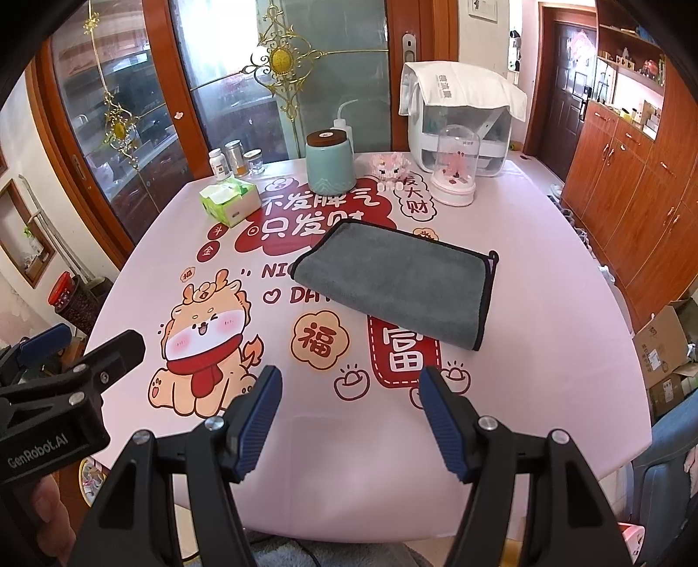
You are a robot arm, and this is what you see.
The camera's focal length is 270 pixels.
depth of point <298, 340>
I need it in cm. About 36.7 cm
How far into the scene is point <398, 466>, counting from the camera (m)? About 0.258 m
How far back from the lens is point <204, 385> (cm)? About 33.2 cm
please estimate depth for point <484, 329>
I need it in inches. About 12.5 in
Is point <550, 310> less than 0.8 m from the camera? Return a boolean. True
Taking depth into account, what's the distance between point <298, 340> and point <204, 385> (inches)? About 6.2 in
